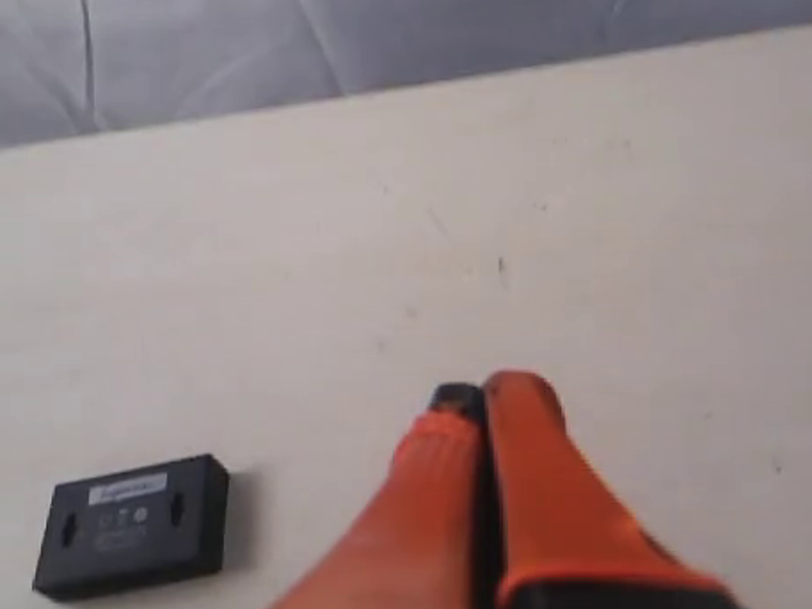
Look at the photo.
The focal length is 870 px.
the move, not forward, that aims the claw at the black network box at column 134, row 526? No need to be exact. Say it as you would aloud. Left: sixteen centimetres; down: twenty-two centimetres
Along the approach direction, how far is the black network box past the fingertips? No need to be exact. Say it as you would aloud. Twenty-five centimetres
